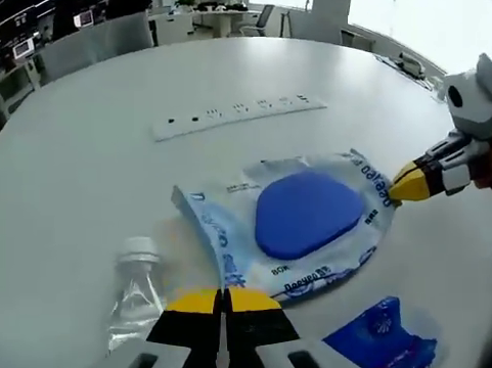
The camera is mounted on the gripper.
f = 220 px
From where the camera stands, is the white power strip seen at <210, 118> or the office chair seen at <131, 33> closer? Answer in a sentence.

The white power strip is nearer.

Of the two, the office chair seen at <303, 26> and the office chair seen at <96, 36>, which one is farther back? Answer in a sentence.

The office chair seen at <303, 26> is farther.

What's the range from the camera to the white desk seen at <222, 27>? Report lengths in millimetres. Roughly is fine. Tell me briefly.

Estimated at 2693 mm.

